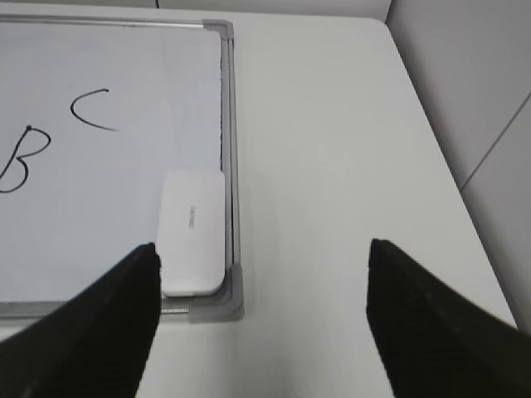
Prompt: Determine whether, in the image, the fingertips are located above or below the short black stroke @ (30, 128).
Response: below

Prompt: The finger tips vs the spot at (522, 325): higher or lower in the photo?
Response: higher

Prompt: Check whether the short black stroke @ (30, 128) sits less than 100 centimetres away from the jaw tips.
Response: yes

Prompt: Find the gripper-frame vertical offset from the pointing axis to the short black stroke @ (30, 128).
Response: 6.1 centimetres down

